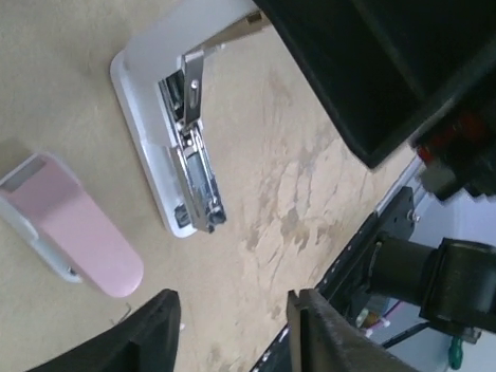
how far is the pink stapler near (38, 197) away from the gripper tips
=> roughly 86 mm
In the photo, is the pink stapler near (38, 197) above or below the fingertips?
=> above
